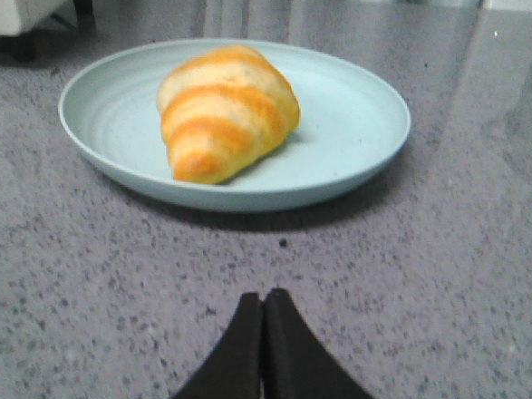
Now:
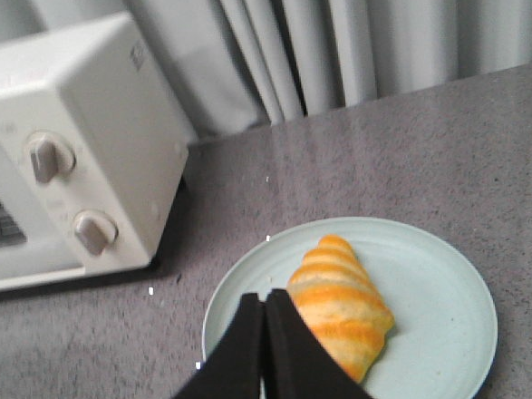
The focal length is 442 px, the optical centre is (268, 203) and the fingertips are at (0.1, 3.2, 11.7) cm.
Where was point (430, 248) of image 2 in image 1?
[354, 82]
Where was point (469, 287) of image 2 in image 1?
[387, 113]
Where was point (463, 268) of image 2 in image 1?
[384, 97]
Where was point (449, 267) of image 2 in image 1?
[370, 99]
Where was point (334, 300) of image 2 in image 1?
[239, 62]
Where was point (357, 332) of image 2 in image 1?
[257, 102]
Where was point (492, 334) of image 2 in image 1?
[398, 141]
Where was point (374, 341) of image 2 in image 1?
[274, 123]
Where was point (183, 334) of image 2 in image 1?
[42, 112]
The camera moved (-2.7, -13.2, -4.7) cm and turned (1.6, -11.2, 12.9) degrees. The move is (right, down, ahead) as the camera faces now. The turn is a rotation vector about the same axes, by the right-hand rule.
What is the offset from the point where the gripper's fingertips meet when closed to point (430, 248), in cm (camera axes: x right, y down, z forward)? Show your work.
Same point in image 1: (354, 82)
Lens distortion: small
Corrected for the turn = (354, 82) rotated by (-1.6, 11.2, -12.9) degrees = (417, 62)
Shift in y = 62 - 248 = -186 px
Pixels from centre = 62 - 203 = -141 px
Depth = (focal length · move down - pixels from centre · move ahead) / shift = (442 · (-13.2) - (-141) · (-4.7)) / (-186) = (-5834.4 - 662.7) / (-186) = -6497.1 / (-186) = 34.9 cm
Right of the camera = (x - centre x) · depth / focal length = (430 - 268) · 34.9 / 442 = 12.8 cm
Down from the camera = (y - centre y) · depth / focal length = (248 - 203) · 34.9 / 442 = 3.6 cm
From the fingertips = (right, down, depth) - fingertips = (12.8, 3.6, 34.9) - (0.1, 3.2, 11.7) = (12.7, 0.4, 23.2) cm
Between the fingers? no
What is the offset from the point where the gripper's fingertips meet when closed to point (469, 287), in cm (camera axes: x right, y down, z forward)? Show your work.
Same point in image 1: (387, 113)
Lens distortion: small
Corrected for the turn = (387, 113) rotated by (-1.6, 11.2, -12.9) degrees = (460, 84)
Shift in y = 84 - 287 = -203 px
Pixels from centre = 84 - 203 = -119 px
Depth = (focal length · move down - pixels from centre · move ahead) / shift = (442 · (-13.2) - (-119) · (-4.7)) / (-203) = (-5834.4 - 559.3) / (-203) = -6393.7 / (-203) = 31.5 cm
Right of the camera ≈ 14.2 cm
Down from the camera ≈ 5.9 cm
From the fingertips = (right, down, depth) - fingertips = (14.2, 5.9, 31.5) - (0.1, 3.2, 11.7) = (14.1, 2.7, 19.8) cm
Between the fingers? no
